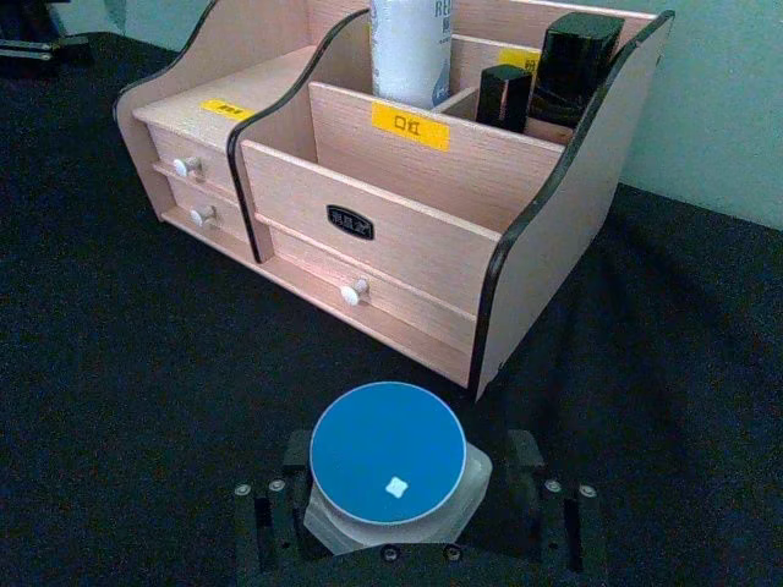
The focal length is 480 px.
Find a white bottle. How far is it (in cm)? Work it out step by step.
Pixel: (411, 29)
Edge pixels: (372, 54), (449, 54)
Apparent span = 449 - 372 = 77 px
Physical span ≈ 4.2 cm
Distance from the camera = focal length × physical span / apparent span = 480 × 4.2 / 77 = 26.2 cm
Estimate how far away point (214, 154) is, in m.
0.290
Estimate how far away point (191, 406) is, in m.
0.245
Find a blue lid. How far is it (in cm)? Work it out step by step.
Pixel: (387, 449)
Edge pixels: (311, 453), (465, 453)
Apparent span = 465 - 311 = 154 px
Physical span ≈ 5.3 cm
Distance from the camera = focal length × physical span / apparent span = 480 × 5.3 / 154 = 16.5 cm
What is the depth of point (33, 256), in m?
0.338
